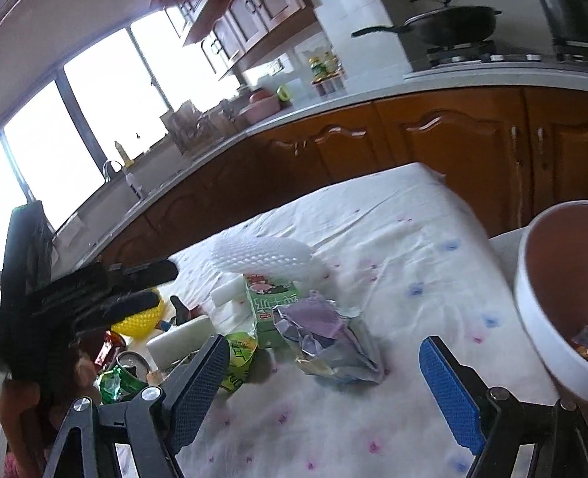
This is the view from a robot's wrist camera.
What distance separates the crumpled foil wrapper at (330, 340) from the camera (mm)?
About 169 mm
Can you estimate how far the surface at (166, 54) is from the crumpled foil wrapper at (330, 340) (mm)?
About 2444 mm
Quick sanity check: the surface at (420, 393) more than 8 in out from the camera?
Nope
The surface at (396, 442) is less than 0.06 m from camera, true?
Nope
